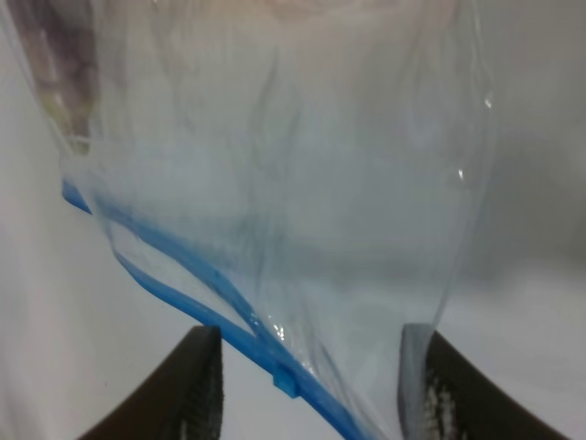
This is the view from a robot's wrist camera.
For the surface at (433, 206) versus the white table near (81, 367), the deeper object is the white table near (81, 367).
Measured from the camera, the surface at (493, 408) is three inches away.
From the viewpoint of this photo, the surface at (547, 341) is four inches away.
